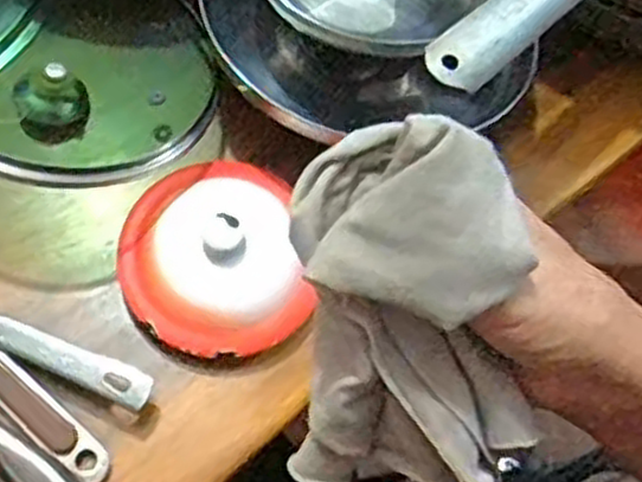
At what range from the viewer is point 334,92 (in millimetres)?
478

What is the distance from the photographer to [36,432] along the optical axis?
403mm

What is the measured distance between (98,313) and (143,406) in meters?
0.051

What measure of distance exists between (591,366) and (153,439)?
210 millimetres

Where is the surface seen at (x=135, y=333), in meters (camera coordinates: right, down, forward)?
(-0.094, 0.046, 0.432)

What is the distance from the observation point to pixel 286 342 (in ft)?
1.407

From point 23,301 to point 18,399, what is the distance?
2.05 inches

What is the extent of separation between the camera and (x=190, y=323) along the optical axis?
1.388 feet

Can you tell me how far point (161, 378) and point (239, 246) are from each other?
76mm

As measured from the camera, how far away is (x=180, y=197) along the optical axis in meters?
0.438

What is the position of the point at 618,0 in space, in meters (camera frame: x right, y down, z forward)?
(0.165, -0.135, 0.485)

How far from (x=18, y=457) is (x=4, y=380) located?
0.037m

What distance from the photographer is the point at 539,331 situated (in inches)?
12.05

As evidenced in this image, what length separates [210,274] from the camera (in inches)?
16.71

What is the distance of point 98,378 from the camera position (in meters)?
0.407

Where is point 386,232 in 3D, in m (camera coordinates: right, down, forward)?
(0.021, -0.003, 0.290)

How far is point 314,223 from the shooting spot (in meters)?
0.307
